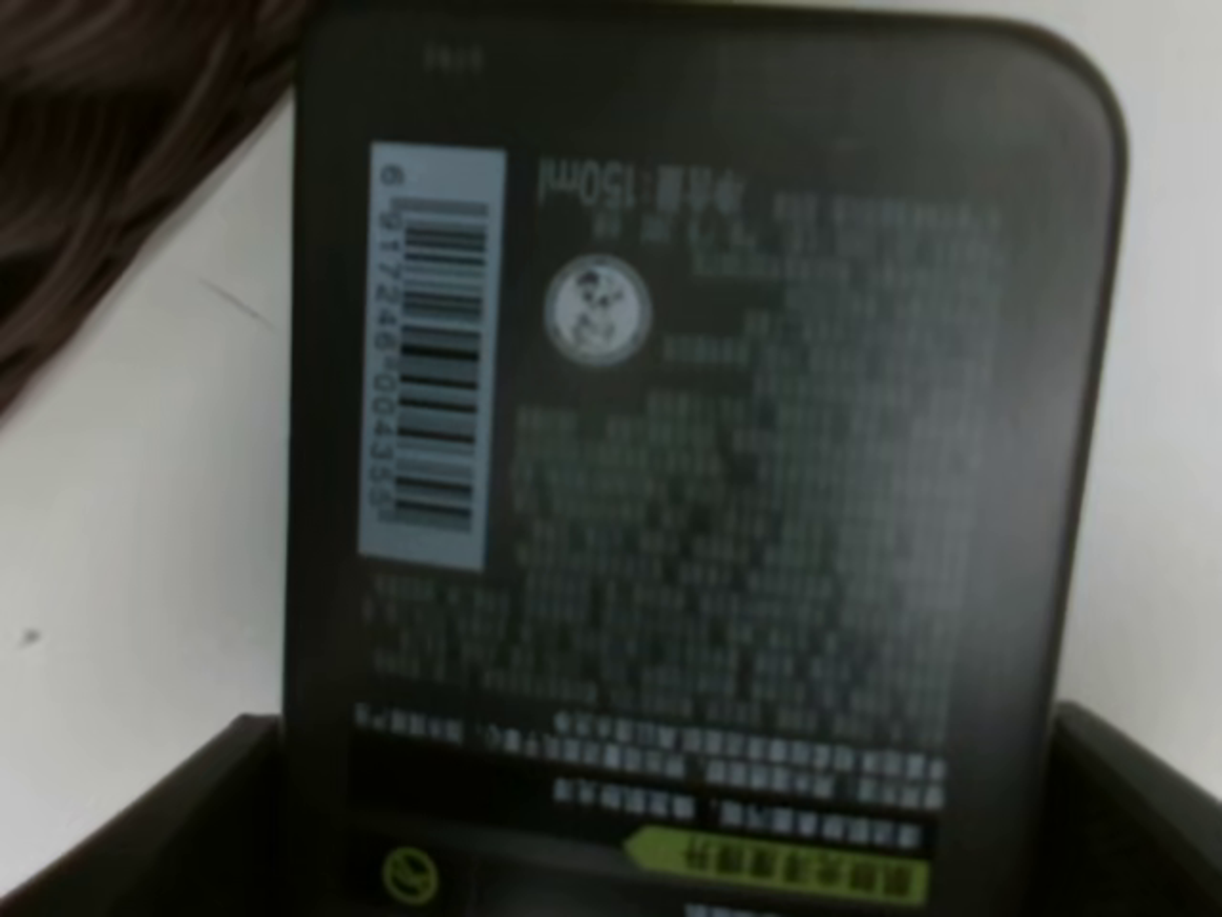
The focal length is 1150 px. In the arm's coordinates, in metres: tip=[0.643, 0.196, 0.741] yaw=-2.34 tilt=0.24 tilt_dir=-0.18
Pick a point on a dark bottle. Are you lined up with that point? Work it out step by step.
Dark bottle: pixel (697, 480)
Where the gripper would land: (653, 749)
Offset right in the image ≈ 0.007 m
Offset up in the image ≈ 0.035 m
Image right, in the arm's axes = (cos(yaw), sin(yaw)) = (cos(-2.34), sin(-2.34)) = (-0.696, -0.718)
Image up, in the arm's axes = (-sin(yaw), cos(yaw)) = (0.718, -0.696)
Move = offset right × image right + offset up × image up = 0.007 × (-0.696, -0.718) + 0.035 × (0.718, -0.696) = (0.020, -0.029) m
Goal = tip + move = (0.643, 0.196) + (0.020, -0.029) = (0.663, 0.167) m
Length of the move = √(0.020² + (-0.029)²) = 0.035 m
Lined up (within 0.02 m)? 0.035 ≥ 0.02, so no
